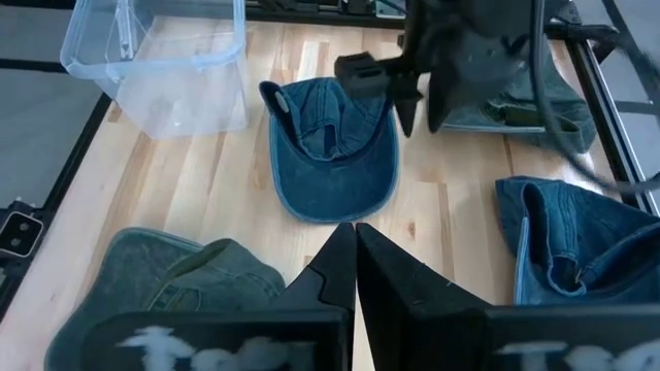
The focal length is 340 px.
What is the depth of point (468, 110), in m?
0.479
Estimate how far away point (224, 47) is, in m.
0.556
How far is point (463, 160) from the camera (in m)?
0.460
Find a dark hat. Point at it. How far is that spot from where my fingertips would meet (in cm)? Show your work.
Where the fingertips would meet: at (361, 240), depth ≈ 10.9 cm
Dark hat: at (333, 130), depth ≈ 46.2 cm
Ahead = object depth − fingertip depth = 46.2 − 10.9 = 35.3 cm
Right of the fingertips ≈ -0.3 cm
Down from the fingertips ≈ -9.1 cm
Straight-line distance = √(ahead² + right² + down²) = √(35.3² + (-0.3)² + (-9.1)²) = 36.5 cm
